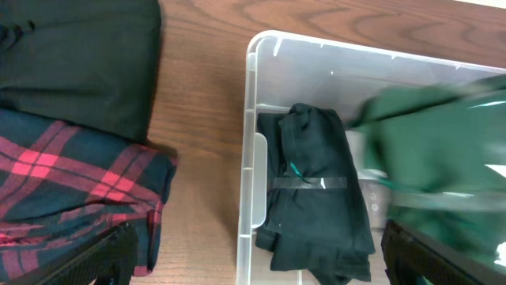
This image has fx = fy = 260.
Can you tell which is nearer the fingertips, the plaid at x=84, y=180 or the black garment at x=315, y=229? Answer: In the comparison of the plaid at x=84, y=180 and the black garment at x=315, y=229, the gripper's nearest is the black garment.
